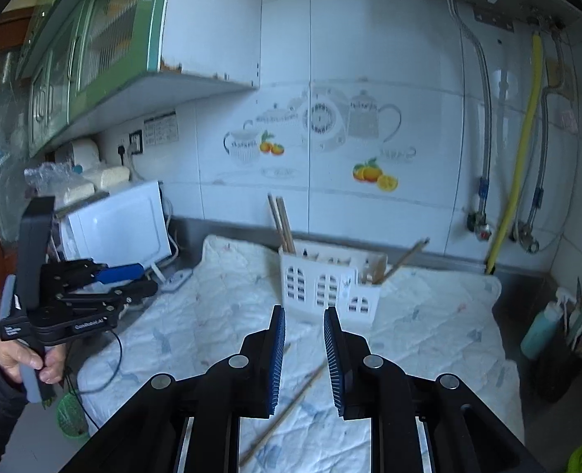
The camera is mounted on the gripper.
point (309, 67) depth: 471 mm
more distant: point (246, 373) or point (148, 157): Point (148, 157)
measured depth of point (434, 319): 464 mm
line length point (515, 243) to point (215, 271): 769 mm
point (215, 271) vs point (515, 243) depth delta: 258 mm
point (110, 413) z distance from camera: 258 mm
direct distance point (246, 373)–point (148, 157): 885 mm
